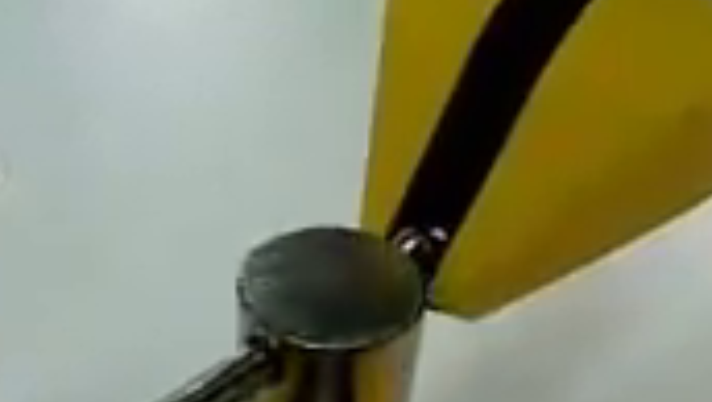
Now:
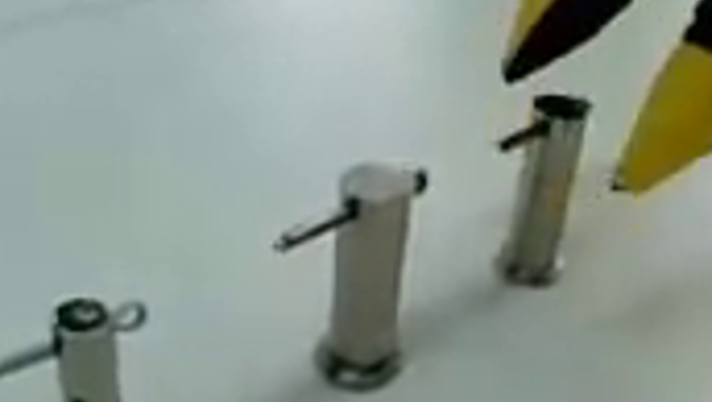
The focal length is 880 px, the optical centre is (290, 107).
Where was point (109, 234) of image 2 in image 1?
out of view
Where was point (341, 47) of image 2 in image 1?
out of view
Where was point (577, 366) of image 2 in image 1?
out of view
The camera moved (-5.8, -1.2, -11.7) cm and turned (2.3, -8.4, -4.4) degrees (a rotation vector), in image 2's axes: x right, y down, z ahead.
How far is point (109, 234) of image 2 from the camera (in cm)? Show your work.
Match in image 1: out of view, so can't triangulate
Estimated depth ≈ 31.1 cm
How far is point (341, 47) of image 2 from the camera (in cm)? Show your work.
Match in image 1: out of view, so can't triangulate
Estimated depth ≈ 48.1 cm
